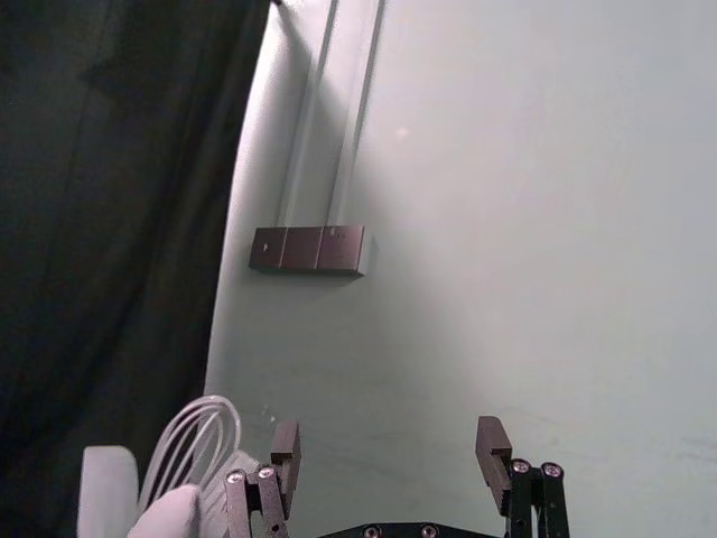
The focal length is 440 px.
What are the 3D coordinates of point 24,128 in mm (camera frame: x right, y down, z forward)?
(-551, -234, 722)

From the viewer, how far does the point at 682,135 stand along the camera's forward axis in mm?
650

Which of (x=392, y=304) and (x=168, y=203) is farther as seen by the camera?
(x=168, y=203)

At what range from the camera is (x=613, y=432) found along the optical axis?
0.593 m

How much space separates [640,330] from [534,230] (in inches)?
8.27

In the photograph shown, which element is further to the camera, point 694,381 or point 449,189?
point 449,189

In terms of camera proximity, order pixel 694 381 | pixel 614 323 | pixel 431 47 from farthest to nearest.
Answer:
pixel 431 47
pixel 614 323
pixel 694 381

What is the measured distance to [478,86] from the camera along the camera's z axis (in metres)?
0.834

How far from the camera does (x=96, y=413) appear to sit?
0.797 m

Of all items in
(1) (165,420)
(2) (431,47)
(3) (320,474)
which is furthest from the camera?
(2) (431,47)

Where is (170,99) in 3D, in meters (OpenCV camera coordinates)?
(-0.401, -0.367, 0.942)

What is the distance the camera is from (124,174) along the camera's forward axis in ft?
2.771

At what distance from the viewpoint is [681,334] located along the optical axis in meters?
0.586

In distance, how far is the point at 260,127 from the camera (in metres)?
1.081

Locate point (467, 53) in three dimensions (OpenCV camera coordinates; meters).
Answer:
(0.218, -0.429, 0.867)

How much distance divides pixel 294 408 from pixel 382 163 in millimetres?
510

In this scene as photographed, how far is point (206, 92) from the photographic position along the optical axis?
1.016 metres

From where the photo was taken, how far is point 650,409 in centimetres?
58.0

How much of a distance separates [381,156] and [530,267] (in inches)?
14.78

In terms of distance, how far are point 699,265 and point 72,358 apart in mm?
994

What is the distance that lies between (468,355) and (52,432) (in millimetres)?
716

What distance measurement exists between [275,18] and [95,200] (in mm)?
708

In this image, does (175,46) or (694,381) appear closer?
(694,381)
